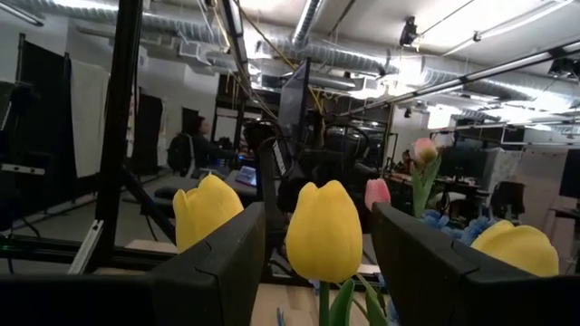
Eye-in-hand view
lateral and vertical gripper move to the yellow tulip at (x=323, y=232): Right: 3 mm, then down: 18 mm
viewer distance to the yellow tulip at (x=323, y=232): 129 mm
